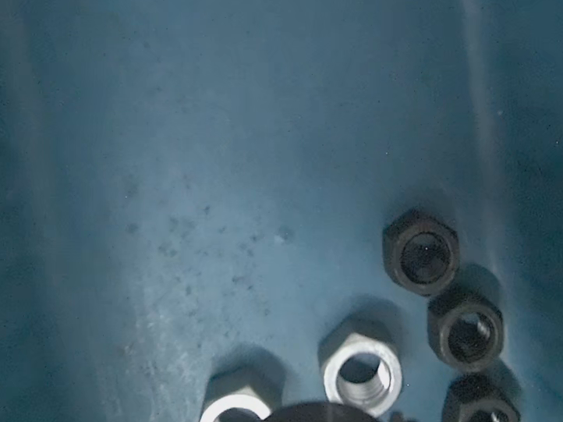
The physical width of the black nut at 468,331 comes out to 2.3 cm.
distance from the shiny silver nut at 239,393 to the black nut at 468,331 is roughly 7.3 cm
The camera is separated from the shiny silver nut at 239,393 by 15.7 cm.
